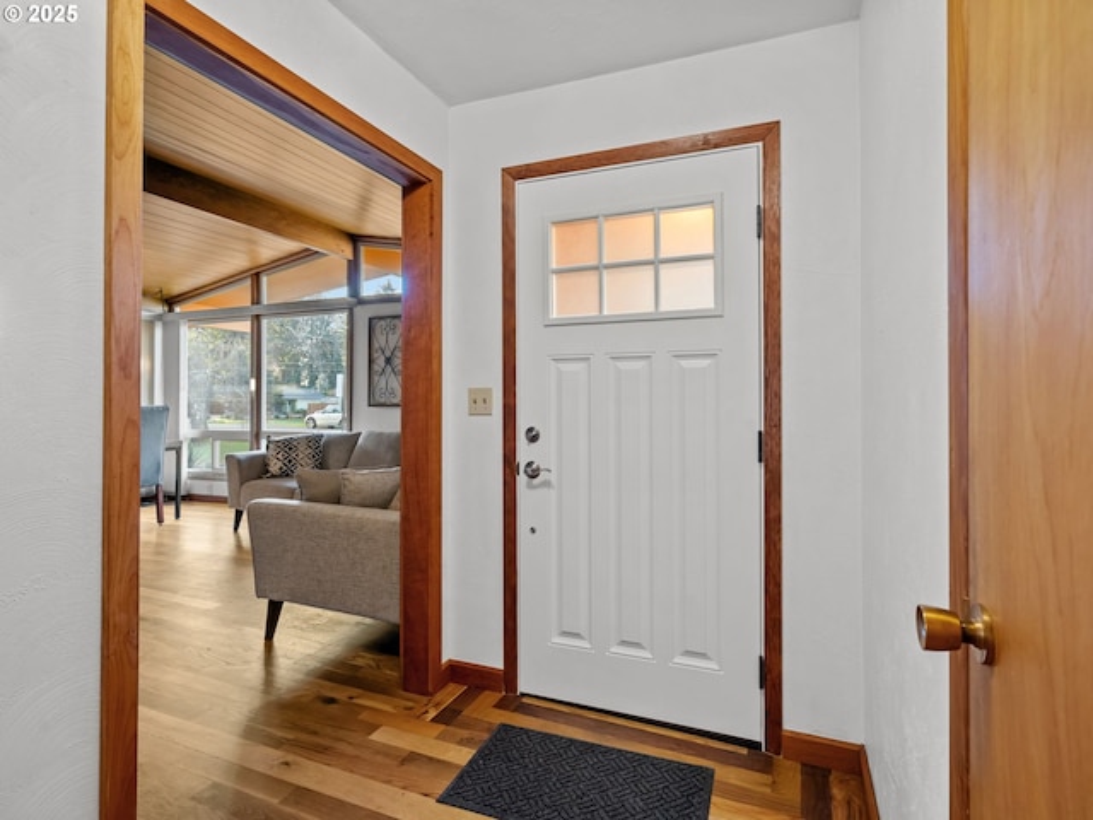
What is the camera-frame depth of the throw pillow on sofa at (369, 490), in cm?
269.5
